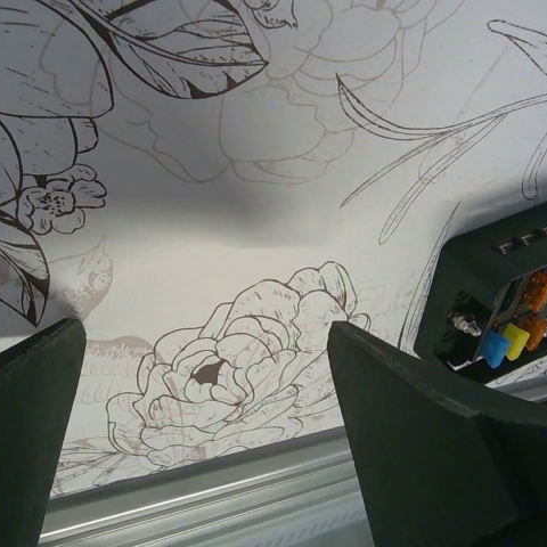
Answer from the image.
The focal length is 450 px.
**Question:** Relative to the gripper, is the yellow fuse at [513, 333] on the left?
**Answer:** Nope.

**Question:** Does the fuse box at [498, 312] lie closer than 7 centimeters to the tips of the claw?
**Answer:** Nope.

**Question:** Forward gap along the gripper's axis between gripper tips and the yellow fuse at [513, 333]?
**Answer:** 37 millimeters.

